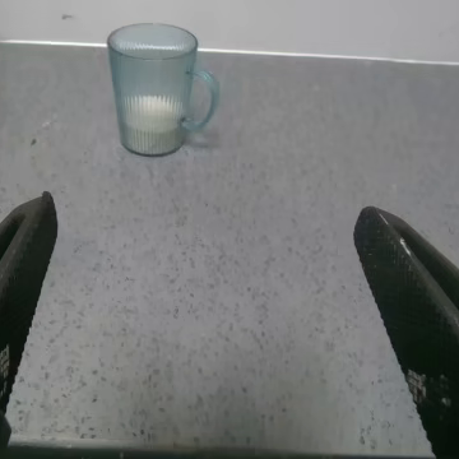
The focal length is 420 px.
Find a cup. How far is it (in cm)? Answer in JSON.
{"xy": [135, 42], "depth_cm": 42.3}
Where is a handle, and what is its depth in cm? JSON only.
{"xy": [194, 126], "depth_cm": 44.1}
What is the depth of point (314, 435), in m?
0.250
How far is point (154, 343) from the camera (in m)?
0.290
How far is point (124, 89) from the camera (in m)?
0.389
